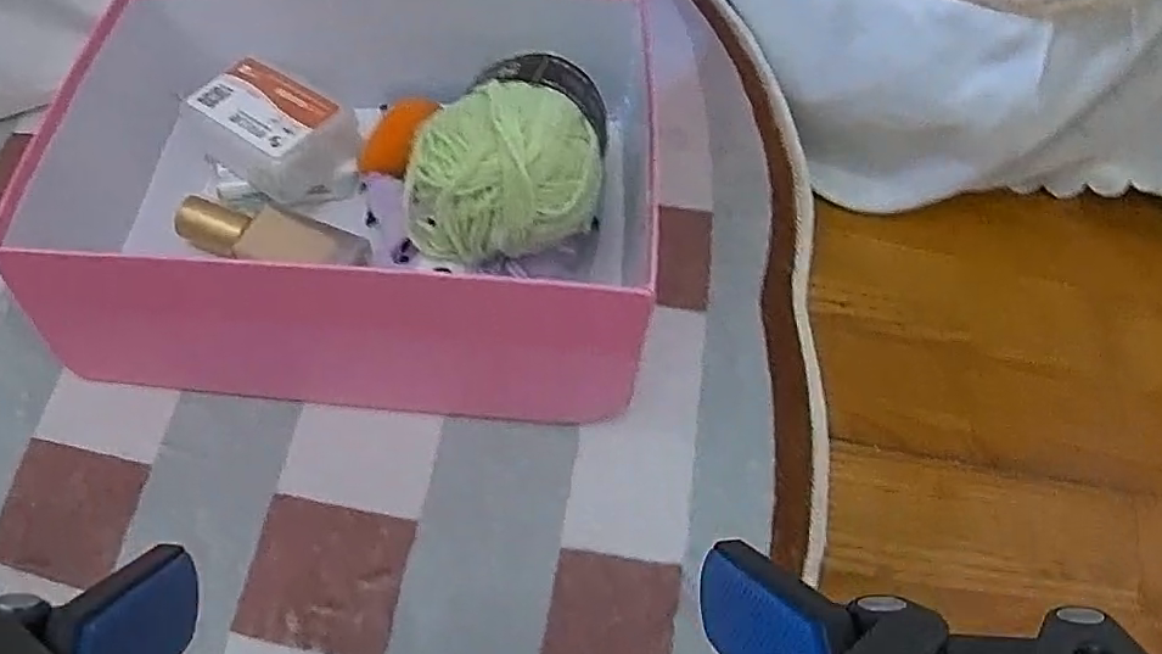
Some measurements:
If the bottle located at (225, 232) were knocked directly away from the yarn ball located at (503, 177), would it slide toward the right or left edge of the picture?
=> left
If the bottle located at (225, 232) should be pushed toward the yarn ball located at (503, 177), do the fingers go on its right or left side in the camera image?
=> left
